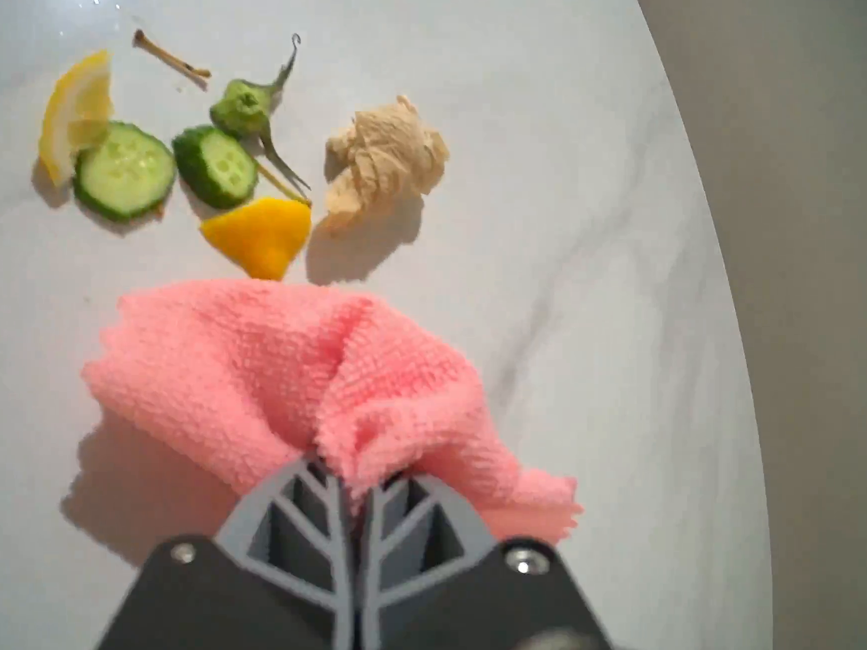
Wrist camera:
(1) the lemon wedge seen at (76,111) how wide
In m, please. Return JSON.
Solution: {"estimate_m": 0.017}
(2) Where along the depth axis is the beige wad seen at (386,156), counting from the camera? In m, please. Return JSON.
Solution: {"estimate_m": 0.173}
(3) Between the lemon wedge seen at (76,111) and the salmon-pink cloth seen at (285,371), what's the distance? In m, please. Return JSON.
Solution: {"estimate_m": 0.089}
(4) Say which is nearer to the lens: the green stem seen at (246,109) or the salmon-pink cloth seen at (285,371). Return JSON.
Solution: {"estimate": "salmon-pink cloth"}
